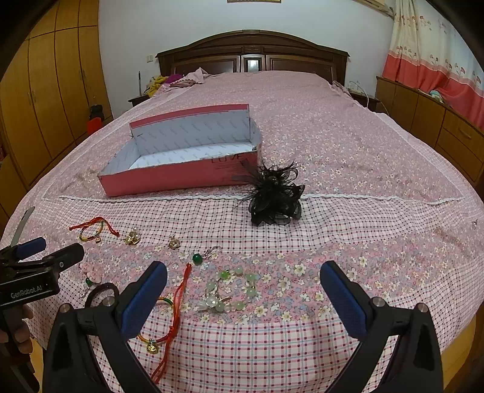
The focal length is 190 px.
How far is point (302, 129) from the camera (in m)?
0.412
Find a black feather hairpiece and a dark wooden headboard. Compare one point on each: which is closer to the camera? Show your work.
Black feather hairpiece: pixel (274, 199), depth ≈ 20.7 cm
Dark wooden headboard: pixel (251, 54), depth ≈ 140.6 cm
Comparison: 20.7 < 140.6
Closer: black feather hairpiece
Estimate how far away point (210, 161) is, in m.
0.238
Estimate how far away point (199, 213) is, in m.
0.232
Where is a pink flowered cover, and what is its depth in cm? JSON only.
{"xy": [348, 157], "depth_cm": 31.6}
